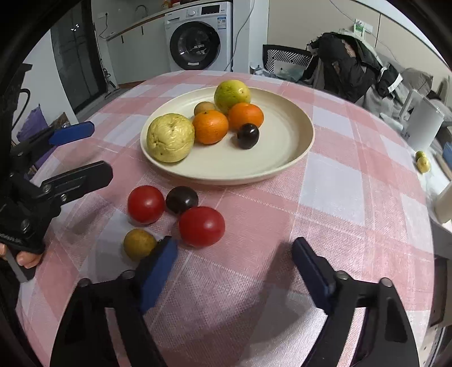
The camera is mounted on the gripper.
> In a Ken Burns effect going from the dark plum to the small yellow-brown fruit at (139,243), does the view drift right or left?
left
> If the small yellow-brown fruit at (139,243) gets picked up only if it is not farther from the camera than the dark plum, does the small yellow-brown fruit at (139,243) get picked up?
yes
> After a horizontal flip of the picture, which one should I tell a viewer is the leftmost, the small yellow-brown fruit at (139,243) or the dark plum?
the dark plum
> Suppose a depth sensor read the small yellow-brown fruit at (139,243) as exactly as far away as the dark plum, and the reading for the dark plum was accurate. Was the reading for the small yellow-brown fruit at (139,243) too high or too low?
too high
